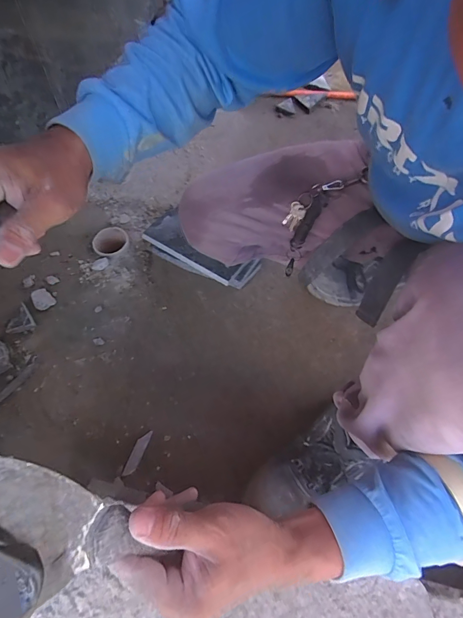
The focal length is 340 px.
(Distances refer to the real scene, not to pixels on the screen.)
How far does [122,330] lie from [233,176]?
38.0 centimetres

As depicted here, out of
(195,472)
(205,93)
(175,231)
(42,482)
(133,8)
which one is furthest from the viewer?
(133,8)

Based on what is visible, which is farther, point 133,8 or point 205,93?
point 133,8

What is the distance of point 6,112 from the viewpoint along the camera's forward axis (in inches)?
28.18

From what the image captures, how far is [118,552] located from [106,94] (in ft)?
1.17

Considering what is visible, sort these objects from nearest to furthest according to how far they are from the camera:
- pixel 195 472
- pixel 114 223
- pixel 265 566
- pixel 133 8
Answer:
pixel 265 566
pixel 195 472
pixel 114 223
pixel 133 8

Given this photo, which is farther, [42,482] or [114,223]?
[114,223]

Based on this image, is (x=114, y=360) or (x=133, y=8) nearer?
(x=114, y=360)

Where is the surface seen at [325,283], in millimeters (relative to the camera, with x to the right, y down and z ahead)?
(201, -54, 738)

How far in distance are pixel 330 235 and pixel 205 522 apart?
41.5 cm

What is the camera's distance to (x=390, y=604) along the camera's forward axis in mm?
344

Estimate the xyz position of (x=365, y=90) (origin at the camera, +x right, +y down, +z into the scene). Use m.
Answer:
(0.110, -0.178, 0.281)

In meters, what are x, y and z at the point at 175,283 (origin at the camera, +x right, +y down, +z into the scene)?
(-0.128, -0.058, 0.786)

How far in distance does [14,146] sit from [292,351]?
57.3 cm

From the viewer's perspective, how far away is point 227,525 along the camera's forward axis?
237 mm

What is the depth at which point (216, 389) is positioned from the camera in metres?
0.66

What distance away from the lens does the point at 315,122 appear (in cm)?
113.5

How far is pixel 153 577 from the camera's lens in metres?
0.22

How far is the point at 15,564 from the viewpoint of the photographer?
18.1cm

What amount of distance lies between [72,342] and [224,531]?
570mm

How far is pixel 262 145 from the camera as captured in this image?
111.9 centimetres

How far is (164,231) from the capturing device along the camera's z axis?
768mm

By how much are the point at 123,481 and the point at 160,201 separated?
0.68 meters
